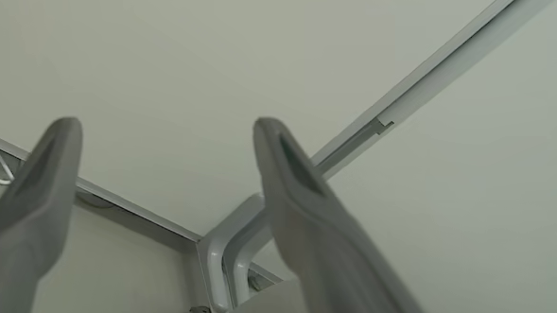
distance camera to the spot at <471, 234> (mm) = 1186
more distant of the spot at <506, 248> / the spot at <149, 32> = spot at <506, 248>
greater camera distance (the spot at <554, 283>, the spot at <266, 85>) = spot at <554, 283>
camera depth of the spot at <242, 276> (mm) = 1005
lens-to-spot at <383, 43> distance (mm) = 780
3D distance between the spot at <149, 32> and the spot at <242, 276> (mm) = 572
